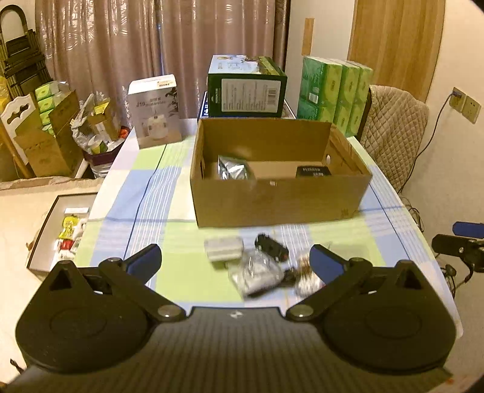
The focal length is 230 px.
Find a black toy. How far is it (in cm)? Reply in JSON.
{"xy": [271, 246], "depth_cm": 38.9}
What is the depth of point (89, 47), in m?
1.083
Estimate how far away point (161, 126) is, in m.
0.597
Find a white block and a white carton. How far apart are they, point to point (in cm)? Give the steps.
White block: at (224, 248), depth ≈ 34.4 cm
White carton: at (156, 110), depth ≈ 55.8 cm
Difference in the image plane ≈ 36.8 cm
Depth difference = 55.8 − 34.4 = 21.4 cm
Total distance = √(difference in the image plane² + depth difference²) = √(36.8² + 21.4²) = 42.6 cm
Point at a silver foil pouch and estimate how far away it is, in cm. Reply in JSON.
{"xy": [231, 168], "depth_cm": 50.4}
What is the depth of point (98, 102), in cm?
104.8
